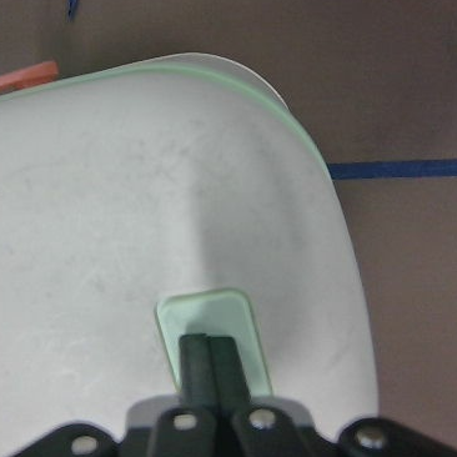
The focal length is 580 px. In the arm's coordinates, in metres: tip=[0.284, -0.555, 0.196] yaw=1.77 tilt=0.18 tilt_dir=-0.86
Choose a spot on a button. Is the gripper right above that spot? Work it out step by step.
Button: pixel (244, 319)
Spot straight below the gripper: (235, 200)
Gap right in the image ≈ 0.010 m
Gap up in the image ≈ 0.013 m (measured parallel to the ground, though from here the point appears below the landing spot)
Image right, in the arm's axes = (cos(yaw), sin(yaw)) = (cos(1.77), sin(1.77)) = (-0.198, 0.980)
Image up, in the arm's axes = (-sin(yaw), cos(yaw)) = (-0.980, -0.198)
Move = gap right × image right + gap up × image up = 0.010 × (-0.198, 0.980) + 0.013 × (-0.980, -0.198) = (-0.015, 0.007) m
Target = tip + move = (0.284, -0.555) + (-0.015, 0.007) = (0.269, -0.548) m
Length of the move = √((-0.015)² + 0.007²) = 0.017 m
Lined up (within 0.02 m)? 0.017 < 0.02, so yes
